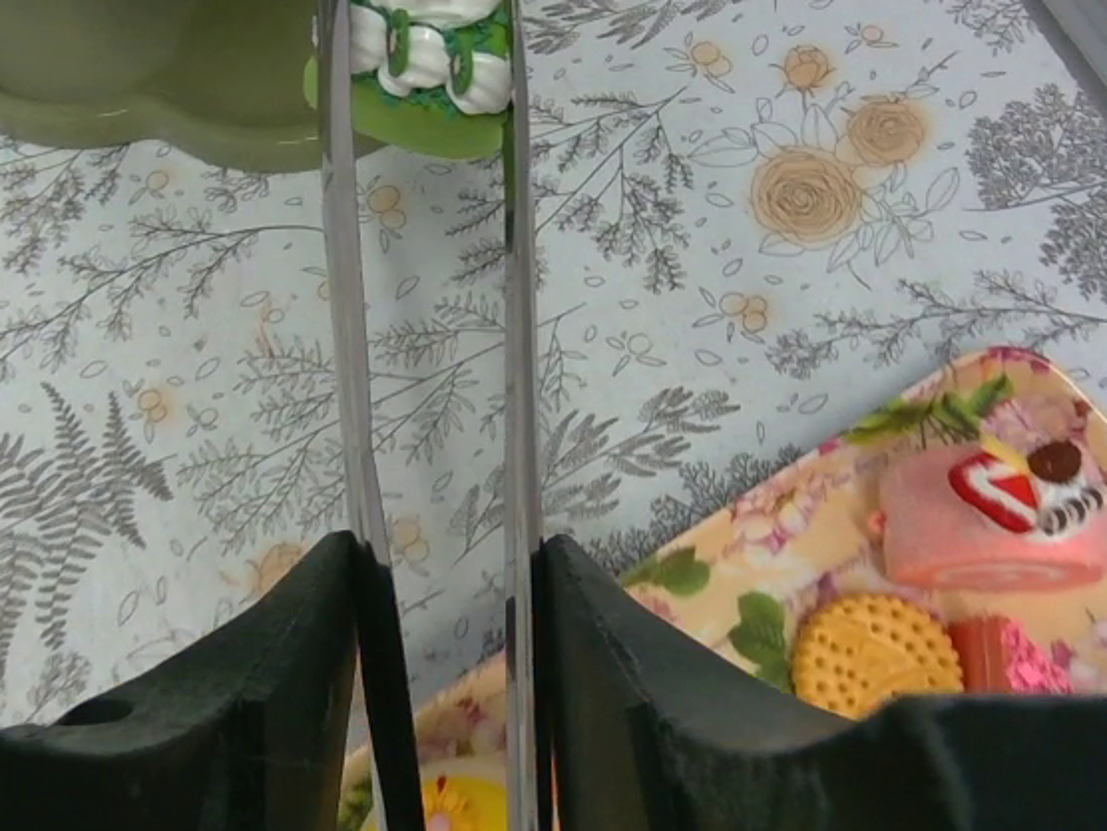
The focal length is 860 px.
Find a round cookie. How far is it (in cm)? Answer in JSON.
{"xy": [877, 652], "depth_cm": 25.6}
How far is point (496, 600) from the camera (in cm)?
28.7
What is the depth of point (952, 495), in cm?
23.3
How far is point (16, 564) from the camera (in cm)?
30.7
